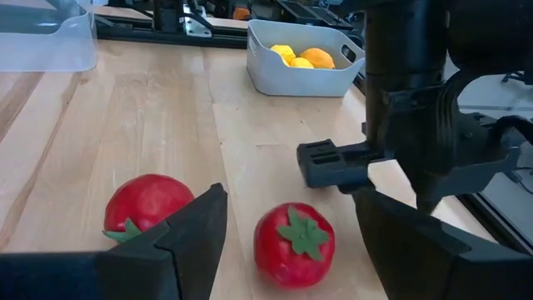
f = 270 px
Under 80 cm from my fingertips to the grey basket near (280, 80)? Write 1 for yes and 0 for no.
1
